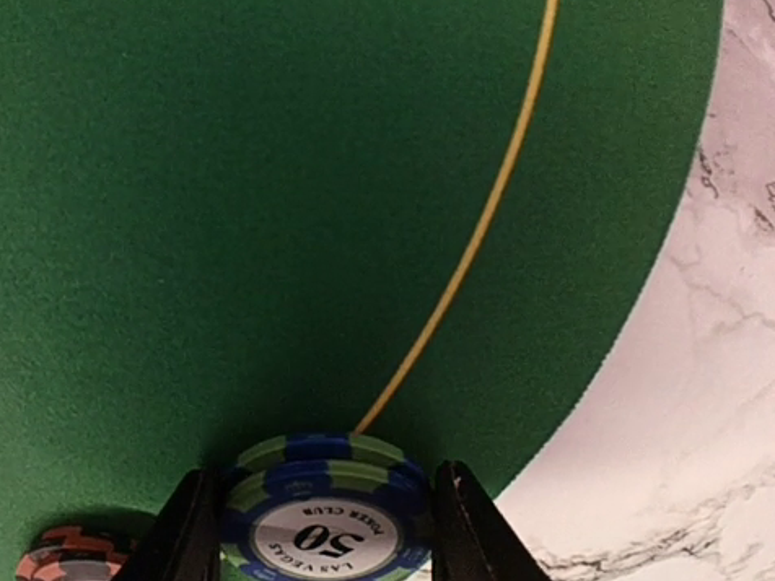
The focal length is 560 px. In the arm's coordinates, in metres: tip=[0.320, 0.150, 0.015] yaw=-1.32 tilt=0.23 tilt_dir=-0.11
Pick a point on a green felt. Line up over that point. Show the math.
Green felt: at (137, 152)
Where the gripper would land: (325, 496)
Gap right in the image ≈ -0.027 m
Gap up in the image ≈ 0.063 m
Image right, in the arm's axes = (cos(yaw), sin(yaw)) = (cos(-1.32), sin(-1.32)) = (0.248, -0.969)
Image up, in the arm's axes = (-sin(yaw), cos(yaw)) = (0.969, 0.248)
Move = gap right × image right + gap up × image up = -0.027 × (0.248, -0.969) + 0.063 × (0.969, 0.248) = (0.054, 0.042) m
New position = tip + move = (0.320, 0.150) + (0.054, 0.042) = (0.374, 0.192) m
Distance to move = √(0.054² + 0.042²) = 0.068 m
Lined up before the move (within 0.02 m)? 0.068 ≥ 0.02, so no
